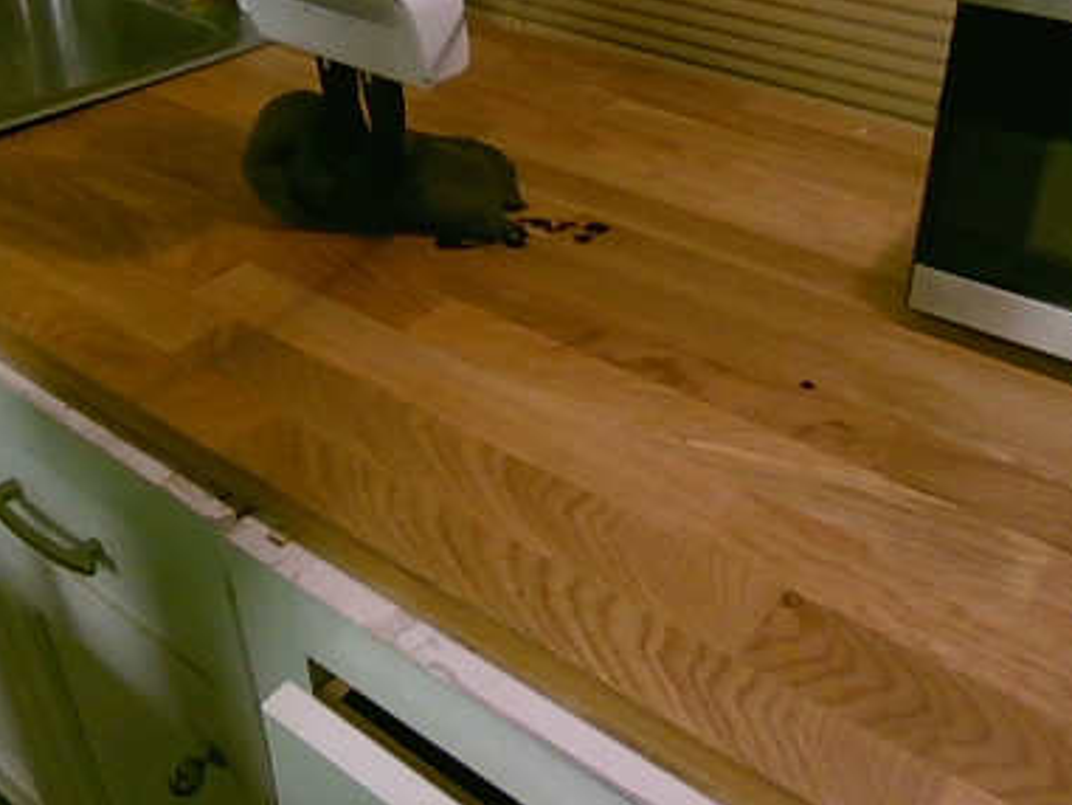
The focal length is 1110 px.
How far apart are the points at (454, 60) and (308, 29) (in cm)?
12.9
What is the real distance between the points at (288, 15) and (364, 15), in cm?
8.9
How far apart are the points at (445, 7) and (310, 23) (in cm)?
12.4
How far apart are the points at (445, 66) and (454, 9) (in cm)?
3.6
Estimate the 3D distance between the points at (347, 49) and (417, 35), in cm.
8.5
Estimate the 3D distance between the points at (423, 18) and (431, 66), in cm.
3.0
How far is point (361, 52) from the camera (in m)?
0.74
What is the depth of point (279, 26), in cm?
79.9
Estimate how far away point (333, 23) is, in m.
0.75
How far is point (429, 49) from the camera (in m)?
0.70
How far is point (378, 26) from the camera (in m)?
0.72
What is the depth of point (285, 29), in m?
0.80
